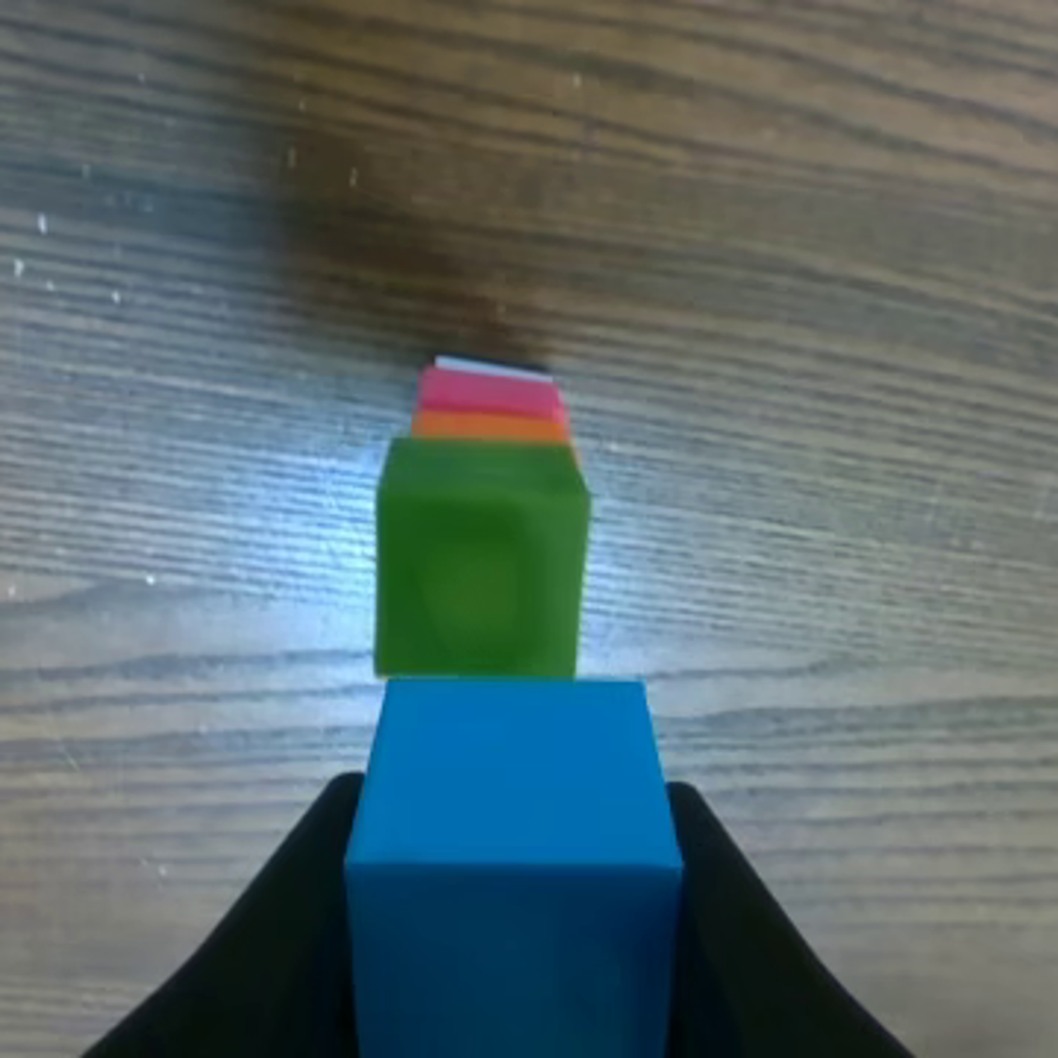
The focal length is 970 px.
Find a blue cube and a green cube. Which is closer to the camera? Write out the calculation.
Blue cube: at (515, 856), depth ≈ 7.2 cm
Green cube: at (483, 501), depth ≈ 12.1 cm
Depths: 7.2 < 12.1
Closer to the camera: blue cube
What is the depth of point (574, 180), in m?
0.20
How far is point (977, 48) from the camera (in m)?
0.20
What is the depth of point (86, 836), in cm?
24.8
